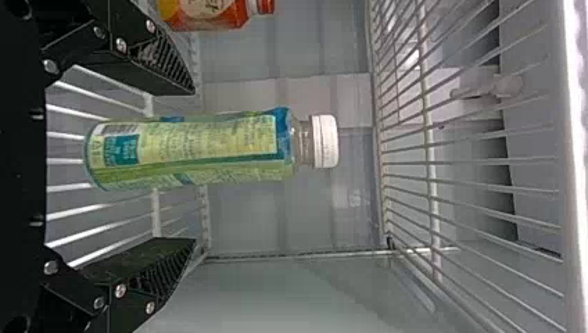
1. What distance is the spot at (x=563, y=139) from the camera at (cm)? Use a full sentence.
From where the picture was taken, the spot at (x=563, y=139) is about 13 cm away.
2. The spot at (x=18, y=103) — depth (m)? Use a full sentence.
In this image, the depth of the spot at (x=18, y=103) is roughly 0.08 m.
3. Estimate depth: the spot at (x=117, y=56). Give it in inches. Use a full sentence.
Measured from the camera, the spot at (x=117, y=56) is 5 in away.
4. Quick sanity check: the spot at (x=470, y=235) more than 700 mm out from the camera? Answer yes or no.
No
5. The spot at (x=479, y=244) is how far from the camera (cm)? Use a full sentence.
The spot at (x=479, y=244) is at a depth of 45 cm.
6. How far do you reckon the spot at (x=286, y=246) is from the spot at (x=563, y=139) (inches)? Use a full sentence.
In the real scene, the spot at (x=286, y=246) and the spot at (x=563, y=139) are separated by 16 in, point to point.
